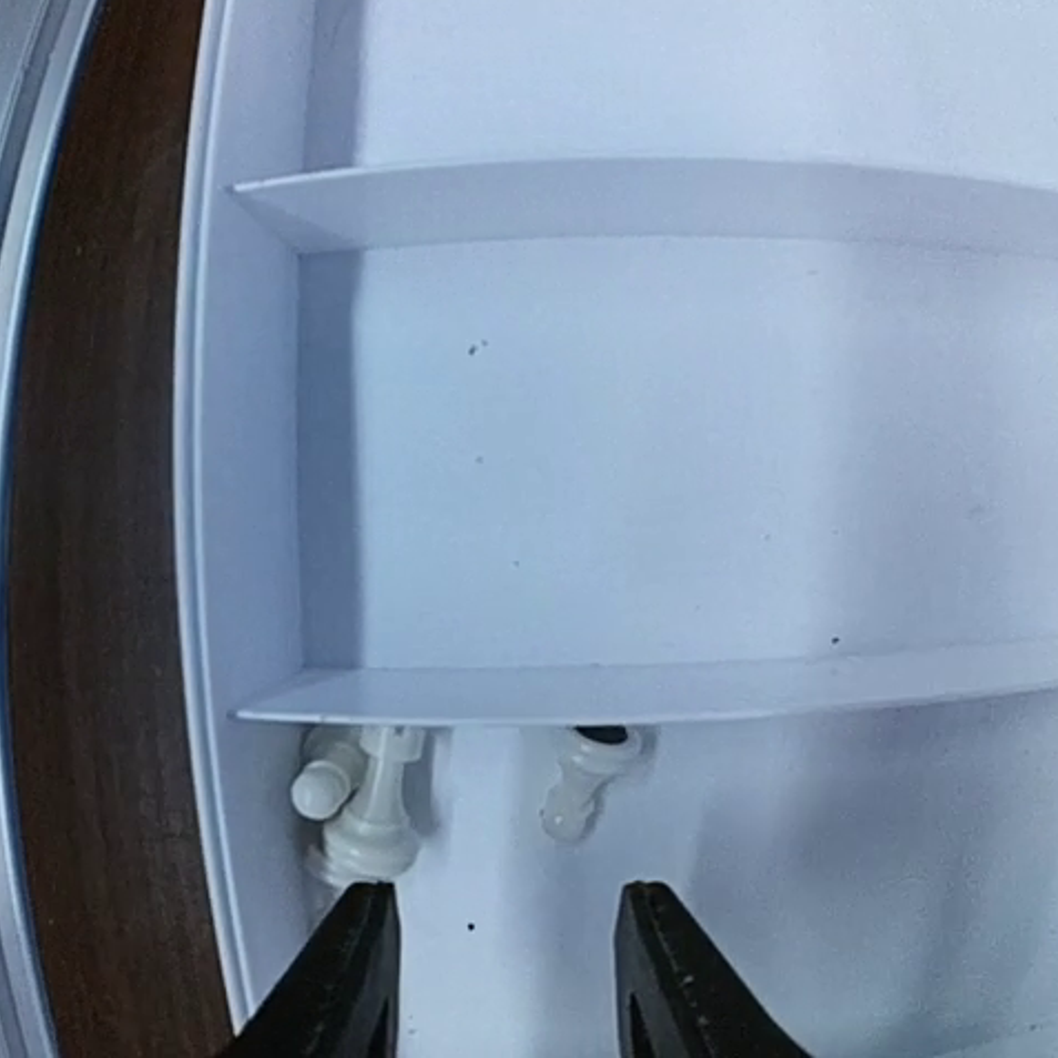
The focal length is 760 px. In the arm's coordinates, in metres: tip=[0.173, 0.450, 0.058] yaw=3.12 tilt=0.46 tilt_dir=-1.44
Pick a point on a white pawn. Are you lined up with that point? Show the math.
White pawn: pixel (595, 753)
Spot straight below the gripper: (522, 826)
Error right in the picture ≈ 0.013 m
Error up in the picture ≈ 0.015 m
Picture right, in the arm's axes = (cos(yaw), sin(yaw)) = (cos(3.12), sin(3.12)) = (-1.000, 0.022)
Picture up, in the arm's axes = (-sin(yaw), cos(yaw)) = (-0.022, -1.000)
Move = error right × picture right + error up × picture up = 0.013 × (-1.000, 0.022) + 0.015 × (-0.022, -1.000) = (-0.013, -0.015) m
Target = tip + move = (0.173, 0.450) + (-0.013, -0.015) = (0.160, 0.435) m
Length of the move = √((-0.013)² + (-0.015)²) = 0.01985 m
Lined up (within 0.02 m)? 0.01985 < 0.02, so yes
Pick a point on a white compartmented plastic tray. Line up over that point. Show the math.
White compartmented plastic tray: pixel (684, 358)
Spot straight below the gripper: (522, 826)
Error right in the picture ≈ 0.030 m
Error up in the picture ≈ 0.084 m
Picture right, in the arm's axes = (cos(yaw), sin(yaw)) = (cos(3.12), sin(3.12)) = (-1.000, 0.022)
Picture up, in the arm's axes = (-sin(yaw), cos(yaw)) = (-0.022, -1.000)
Move = error right × picture right + error up × picture up = 0.030 × (-1.000, 0.022) + 0.084 × (-0.022, -1.000) = (-0.032, -0.083) m
Target = tip + move = (0.173, 0.450) + (-0.032, -0.083) = (0.141, 0.367) m
Length of the move = √((-0.032)² + (-0.083)²) = 0.089 m
Lined up already (within 0.02 m)? 0.089 ≥ 0.02, so no
